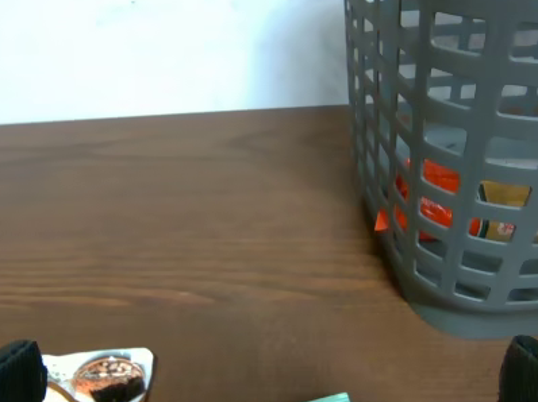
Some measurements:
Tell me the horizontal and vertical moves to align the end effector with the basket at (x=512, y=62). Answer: right by 9.7 cm and up by 5.1 cm
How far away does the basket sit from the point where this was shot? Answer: approximately 16.0 cm
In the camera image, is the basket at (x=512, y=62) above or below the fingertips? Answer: above
